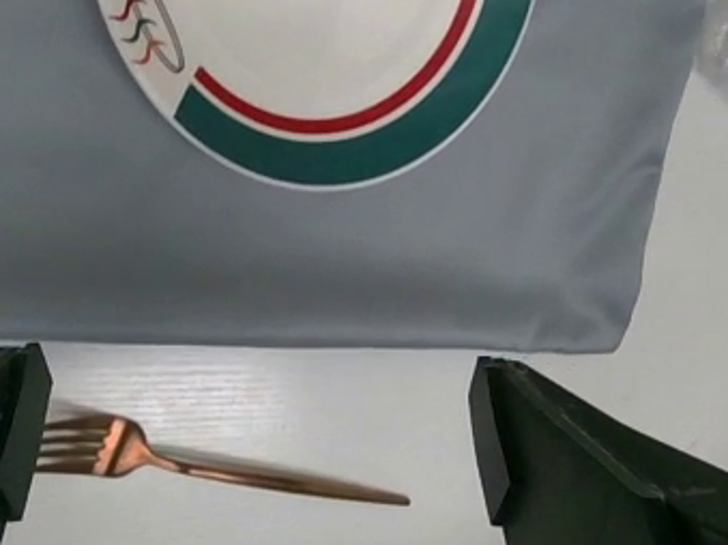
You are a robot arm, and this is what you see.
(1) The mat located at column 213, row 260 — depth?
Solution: 0.337 m
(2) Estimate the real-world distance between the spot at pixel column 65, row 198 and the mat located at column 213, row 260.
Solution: 0.065 m
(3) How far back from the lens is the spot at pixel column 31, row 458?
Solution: 0.152 m
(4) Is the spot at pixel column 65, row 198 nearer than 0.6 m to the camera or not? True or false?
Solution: true
